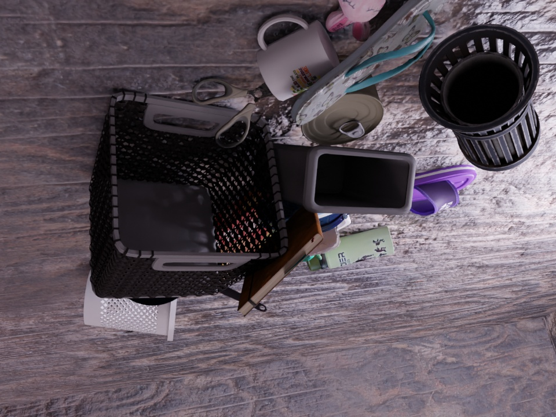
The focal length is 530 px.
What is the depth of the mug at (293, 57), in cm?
70.5
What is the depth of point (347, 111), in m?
0.776
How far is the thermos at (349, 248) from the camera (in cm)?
140.3
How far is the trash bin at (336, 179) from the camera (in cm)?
88.3
